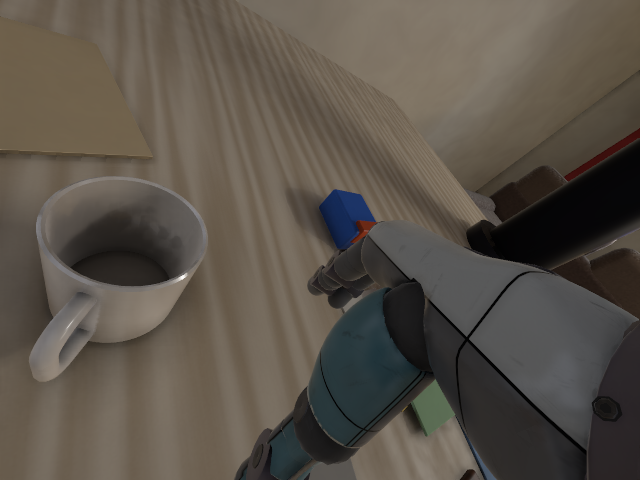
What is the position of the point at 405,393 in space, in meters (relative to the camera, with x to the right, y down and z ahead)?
(0.028, 0.051, 0.091)

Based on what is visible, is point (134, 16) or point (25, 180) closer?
point (25, 180)

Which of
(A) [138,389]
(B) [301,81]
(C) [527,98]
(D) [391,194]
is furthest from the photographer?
(C) [527,98]

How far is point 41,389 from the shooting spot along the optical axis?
0.18 metres

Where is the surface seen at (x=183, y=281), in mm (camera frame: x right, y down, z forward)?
(-90, 27, 183)

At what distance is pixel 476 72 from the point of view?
2.41m

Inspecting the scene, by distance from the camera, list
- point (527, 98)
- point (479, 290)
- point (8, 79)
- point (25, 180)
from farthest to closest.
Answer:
point (527, 98)
point (8, 79)
point (25, 180)
point (479, 290)

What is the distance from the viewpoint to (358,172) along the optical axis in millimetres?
669

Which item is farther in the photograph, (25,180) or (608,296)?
(608,296)

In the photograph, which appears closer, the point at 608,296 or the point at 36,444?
the point at 36,444

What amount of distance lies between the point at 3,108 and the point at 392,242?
38.6 cm

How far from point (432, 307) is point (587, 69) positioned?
4407 mm

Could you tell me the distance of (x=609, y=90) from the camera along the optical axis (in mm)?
3462

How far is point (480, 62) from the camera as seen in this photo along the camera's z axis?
2.33m

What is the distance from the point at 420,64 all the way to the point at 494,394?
2.60m

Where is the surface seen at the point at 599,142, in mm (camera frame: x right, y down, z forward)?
(3583, -1250, 3549)

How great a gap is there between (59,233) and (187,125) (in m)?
0.28

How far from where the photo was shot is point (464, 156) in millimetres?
3547

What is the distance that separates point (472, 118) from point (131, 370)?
353.6 cm

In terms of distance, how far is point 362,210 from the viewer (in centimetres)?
46.3

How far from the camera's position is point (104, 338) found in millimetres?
202

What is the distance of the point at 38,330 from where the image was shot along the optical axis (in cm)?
19.5

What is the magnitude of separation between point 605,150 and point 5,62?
195.23 inches
